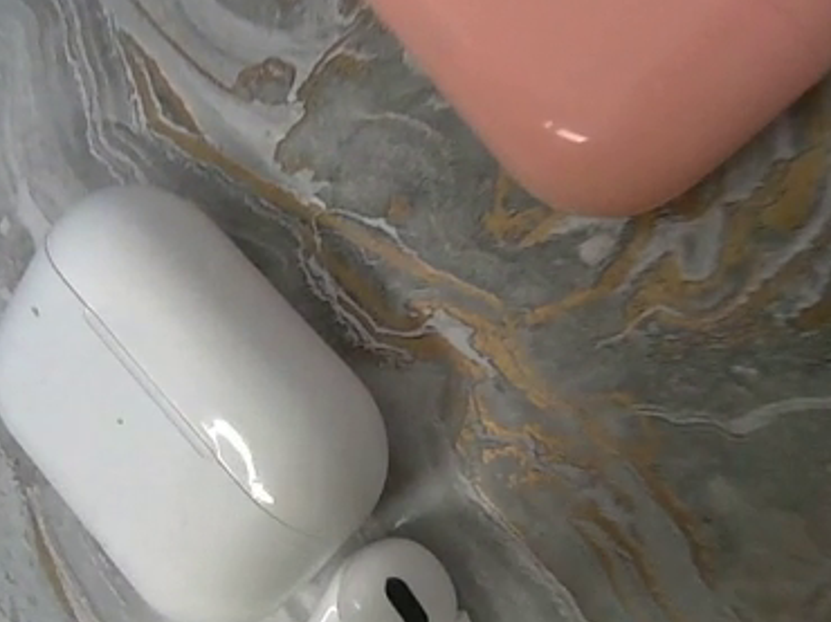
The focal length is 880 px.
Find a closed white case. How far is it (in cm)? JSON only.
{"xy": [192, 403], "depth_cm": 10.9}
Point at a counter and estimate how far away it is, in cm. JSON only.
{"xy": [818, 423], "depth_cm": 10.0}
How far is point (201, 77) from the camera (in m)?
0.128
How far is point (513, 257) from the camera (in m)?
0.113
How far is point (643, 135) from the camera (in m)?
0.087
